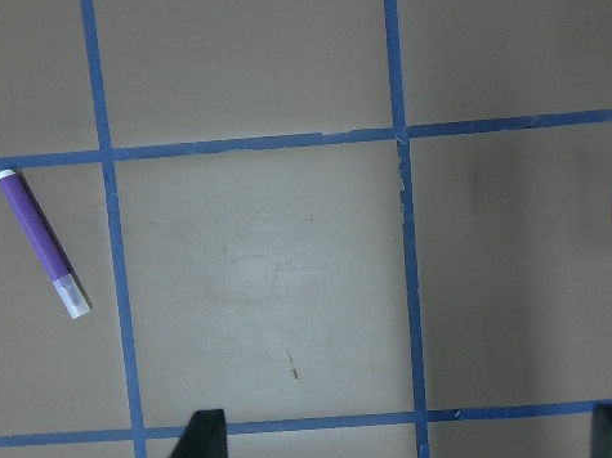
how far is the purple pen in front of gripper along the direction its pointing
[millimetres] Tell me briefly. Roughly 331 millimeters.
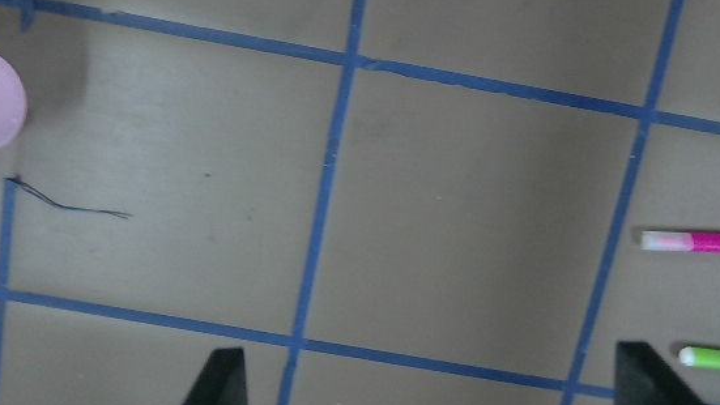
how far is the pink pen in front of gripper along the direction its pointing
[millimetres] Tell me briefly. Roughly 327 millimeters.
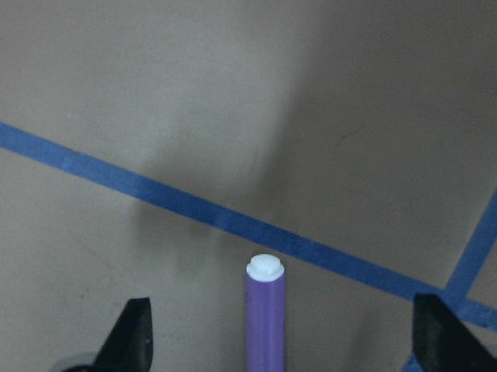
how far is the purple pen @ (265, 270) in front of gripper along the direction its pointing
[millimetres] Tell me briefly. Roughly 13 millimeters.
